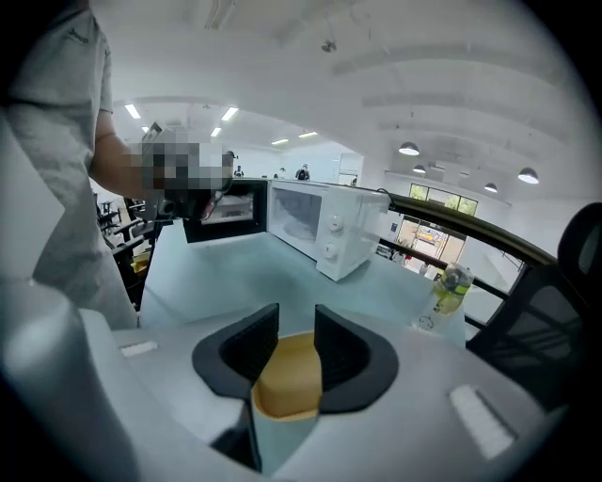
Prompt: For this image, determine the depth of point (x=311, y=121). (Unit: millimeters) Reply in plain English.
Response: The depth of point (x=311, y=121) is 2770 mm.

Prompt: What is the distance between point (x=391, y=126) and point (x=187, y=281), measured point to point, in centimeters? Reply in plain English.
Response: The straight-line distance between point (x=391, y=126) and point (x=187, y=281) is 632.6 cm.

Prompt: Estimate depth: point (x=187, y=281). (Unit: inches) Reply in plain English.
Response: In this image, the depth of point (x=187, y=281) is roughly 14.0 in.

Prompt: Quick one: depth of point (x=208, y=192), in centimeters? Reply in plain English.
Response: From the lens, point (x=208, y=192) is about 18.9 cm away.

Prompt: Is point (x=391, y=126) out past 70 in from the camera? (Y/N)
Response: Y.

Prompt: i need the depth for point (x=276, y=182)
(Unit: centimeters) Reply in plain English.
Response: Along the camera's viewing axis, point (x=276, y=182) is 58.3 cm out.

